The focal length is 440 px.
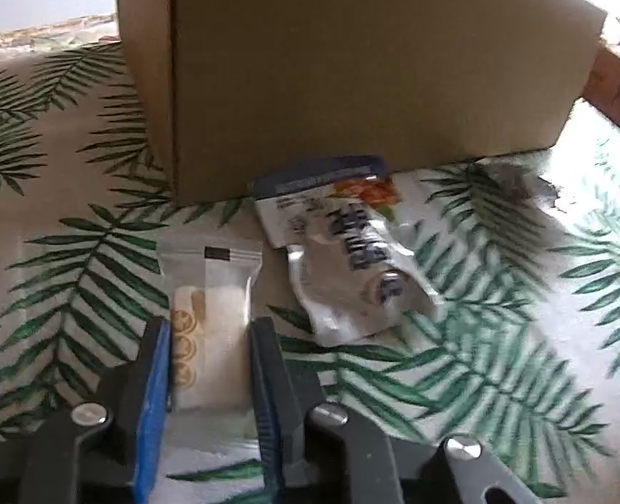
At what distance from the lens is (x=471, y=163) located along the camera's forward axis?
265mm

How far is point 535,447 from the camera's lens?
0.139 metres

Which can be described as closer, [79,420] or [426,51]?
[79,420]

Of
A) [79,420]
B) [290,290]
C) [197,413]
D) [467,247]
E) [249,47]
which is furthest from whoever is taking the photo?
[467,247]

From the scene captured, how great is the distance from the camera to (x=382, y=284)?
6.33 inches

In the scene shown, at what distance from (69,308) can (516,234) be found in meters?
0.220

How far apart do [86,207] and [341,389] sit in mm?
131

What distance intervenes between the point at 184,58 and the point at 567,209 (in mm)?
249

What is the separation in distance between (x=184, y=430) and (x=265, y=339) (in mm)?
36

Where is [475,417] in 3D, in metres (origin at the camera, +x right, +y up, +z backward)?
(0.063, -0.060, -0.145)

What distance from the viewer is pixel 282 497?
70 millimetres

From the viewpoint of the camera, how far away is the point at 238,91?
0.504 ft

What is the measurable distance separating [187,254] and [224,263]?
13mm

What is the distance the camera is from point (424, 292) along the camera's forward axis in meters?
0.165

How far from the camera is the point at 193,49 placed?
134mm

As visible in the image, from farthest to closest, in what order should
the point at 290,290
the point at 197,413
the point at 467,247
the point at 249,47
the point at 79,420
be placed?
the point at 467,247
the point at 290,290
the point at 249,47
the point at 197,413
the point at 79,420

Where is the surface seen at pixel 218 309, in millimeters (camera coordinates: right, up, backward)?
(-25, -16, -120)

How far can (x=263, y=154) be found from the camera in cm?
18.4

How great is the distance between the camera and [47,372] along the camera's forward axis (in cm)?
12.1

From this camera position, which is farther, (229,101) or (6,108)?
(6,108)

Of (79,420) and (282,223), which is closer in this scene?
(79,420)

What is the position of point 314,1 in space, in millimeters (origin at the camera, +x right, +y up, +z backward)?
(5, 88, -138)

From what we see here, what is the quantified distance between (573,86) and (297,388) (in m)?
0.298
